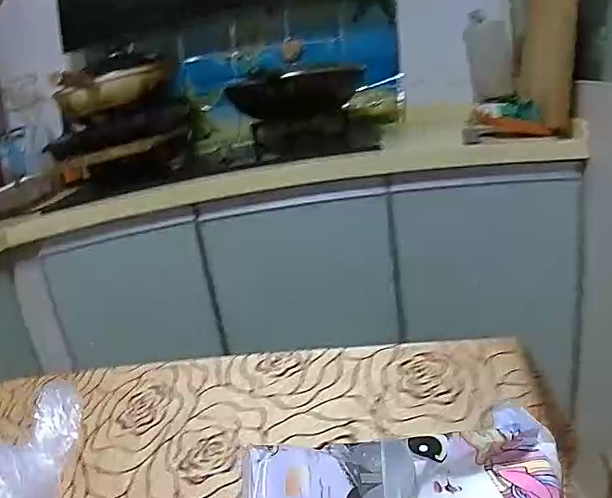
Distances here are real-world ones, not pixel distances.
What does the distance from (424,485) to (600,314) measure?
1062mm

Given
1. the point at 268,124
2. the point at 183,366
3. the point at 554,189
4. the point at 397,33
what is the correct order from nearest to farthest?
the point at 183,366 → the point at 554,189 → the point at 268,124 → the point at 397,33

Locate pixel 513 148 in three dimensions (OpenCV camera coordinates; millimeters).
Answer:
(377, -202, 1018)

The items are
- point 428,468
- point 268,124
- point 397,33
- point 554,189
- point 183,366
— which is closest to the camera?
point 428,468

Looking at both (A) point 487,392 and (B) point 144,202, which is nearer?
(A) point 487,392

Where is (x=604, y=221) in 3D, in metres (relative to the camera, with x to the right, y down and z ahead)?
(0.538, -0.073, 0.952)

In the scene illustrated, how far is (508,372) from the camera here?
0.457m

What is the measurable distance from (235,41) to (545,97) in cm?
85.1

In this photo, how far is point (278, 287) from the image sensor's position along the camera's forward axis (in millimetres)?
1115

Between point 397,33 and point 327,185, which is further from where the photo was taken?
point 397,33

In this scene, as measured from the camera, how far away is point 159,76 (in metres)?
1.263

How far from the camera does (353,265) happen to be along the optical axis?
3.601 ft

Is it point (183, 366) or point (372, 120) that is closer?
point (183, 366)

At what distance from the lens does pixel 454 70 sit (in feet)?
4.928

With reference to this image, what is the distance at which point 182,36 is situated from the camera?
59.28 inches

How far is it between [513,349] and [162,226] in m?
0.774

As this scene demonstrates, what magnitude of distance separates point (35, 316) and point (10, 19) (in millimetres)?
964

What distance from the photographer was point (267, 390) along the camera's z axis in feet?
1.627

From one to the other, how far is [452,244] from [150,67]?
77.7 centimetres

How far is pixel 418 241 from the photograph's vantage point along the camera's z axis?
1.077 meters

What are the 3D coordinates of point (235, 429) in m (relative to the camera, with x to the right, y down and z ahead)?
(-0.059, 0.144, 0.447)

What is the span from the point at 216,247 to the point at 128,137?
33.3 cm

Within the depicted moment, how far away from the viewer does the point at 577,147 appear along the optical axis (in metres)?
0.996
